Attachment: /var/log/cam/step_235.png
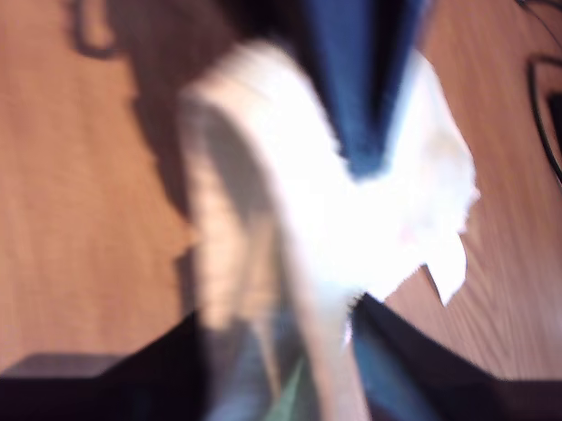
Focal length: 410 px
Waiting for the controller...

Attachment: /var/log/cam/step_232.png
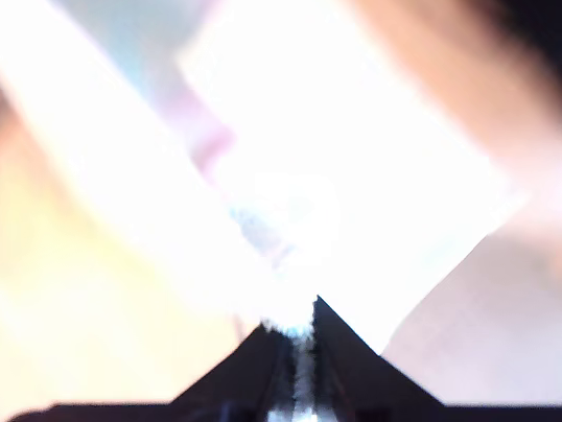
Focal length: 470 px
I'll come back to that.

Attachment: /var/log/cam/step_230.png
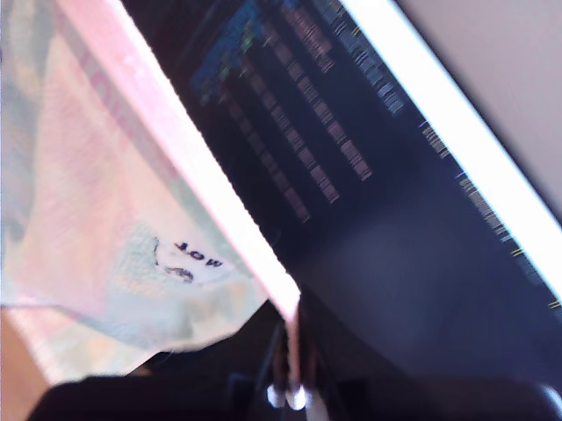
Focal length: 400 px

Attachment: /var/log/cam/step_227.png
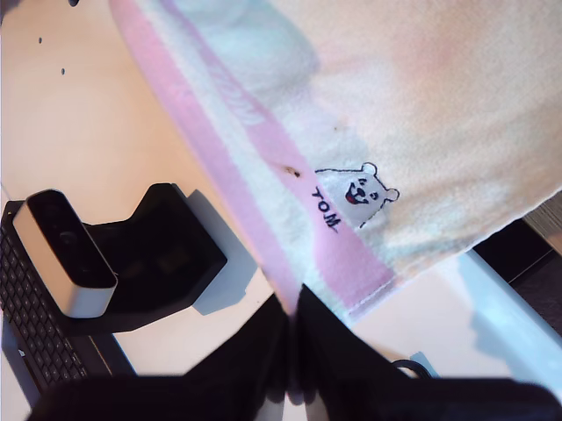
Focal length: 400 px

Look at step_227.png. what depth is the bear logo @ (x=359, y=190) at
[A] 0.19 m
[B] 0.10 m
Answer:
A
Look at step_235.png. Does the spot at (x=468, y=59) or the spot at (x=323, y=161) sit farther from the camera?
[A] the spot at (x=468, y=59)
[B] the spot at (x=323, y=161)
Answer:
A
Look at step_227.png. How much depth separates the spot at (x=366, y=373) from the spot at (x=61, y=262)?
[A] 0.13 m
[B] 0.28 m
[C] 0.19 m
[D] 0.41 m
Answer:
A
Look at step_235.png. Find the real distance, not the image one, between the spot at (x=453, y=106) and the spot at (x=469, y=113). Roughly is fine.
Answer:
0.02 m.
